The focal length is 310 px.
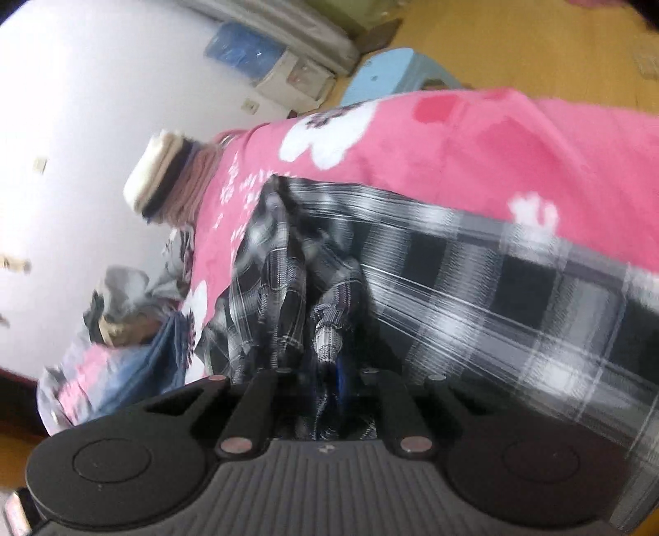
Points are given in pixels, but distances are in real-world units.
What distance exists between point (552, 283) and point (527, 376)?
3.9cm

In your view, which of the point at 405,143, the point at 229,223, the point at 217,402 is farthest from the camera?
the point at 229,223

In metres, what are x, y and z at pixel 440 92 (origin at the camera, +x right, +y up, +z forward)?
(0.095, 0.161, 0.211)

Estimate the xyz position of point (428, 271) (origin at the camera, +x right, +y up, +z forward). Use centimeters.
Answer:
(5.4, 0.6, 15.8)

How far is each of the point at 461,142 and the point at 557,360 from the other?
0.464 feet

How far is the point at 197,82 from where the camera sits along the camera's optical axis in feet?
4.359

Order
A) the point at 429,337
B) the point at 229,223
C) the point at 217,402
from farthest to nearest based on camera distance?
the point at 229,223, the point at 429,337, the point at 217,402

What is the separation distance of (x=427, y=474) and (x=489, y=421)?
2.4cm

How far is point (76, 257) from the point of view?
1.320 m

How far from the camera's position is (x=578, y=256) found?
0.299 feet

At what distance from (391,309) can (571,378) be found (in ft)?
0.343

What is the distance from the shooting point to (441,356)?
0.139 m

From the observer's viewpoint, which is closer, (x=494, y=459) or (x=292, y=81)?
(x=494, y=459)

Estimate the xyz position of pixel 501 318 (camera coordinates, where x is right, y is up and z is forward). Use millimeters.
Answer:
(76, -16, 119)

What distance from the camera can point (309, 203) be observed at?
27.2 cm

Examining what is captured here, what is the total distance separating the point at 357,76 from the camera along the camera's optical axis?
2.515 feet

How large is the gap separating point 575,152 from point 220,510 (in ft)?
0.609

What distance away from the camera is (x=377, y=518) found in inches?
1.48

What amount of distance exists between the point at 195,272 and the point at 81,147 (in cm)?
137.9

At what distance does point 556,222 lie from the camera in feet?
0.358

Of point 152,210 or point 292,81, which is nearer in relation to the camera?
point 152,210

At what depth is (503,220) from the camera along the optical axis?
124mm

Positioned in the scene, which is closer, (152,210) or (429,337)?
(429,337)
